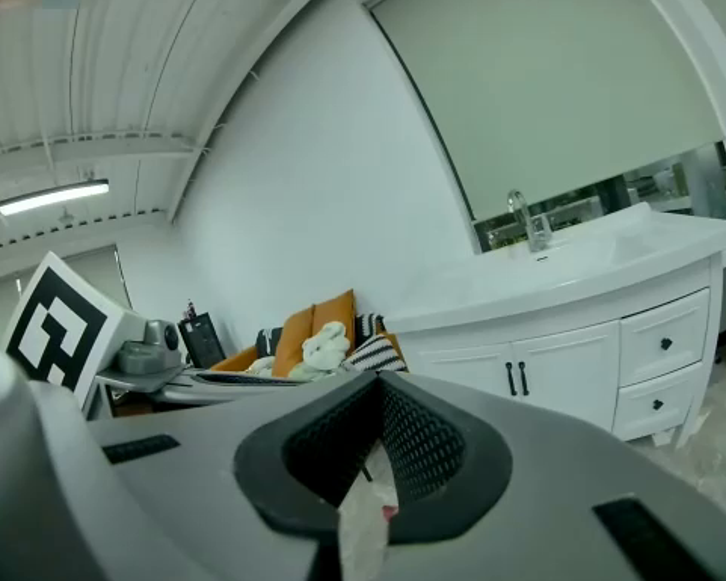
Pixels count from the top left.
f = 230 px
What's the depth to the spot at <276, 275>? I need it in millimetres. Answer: 1865mm
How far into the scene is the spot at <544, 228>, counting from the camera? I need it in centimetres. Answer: 67.9cm
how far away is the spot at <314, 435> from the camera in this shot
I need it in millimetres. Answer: 71mm
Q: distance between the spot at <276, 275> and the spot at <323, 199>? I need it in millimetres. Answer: 836mm
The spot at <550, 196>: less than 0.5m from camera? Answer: no
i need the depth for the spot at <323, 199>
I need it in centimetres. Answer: 133.9cm
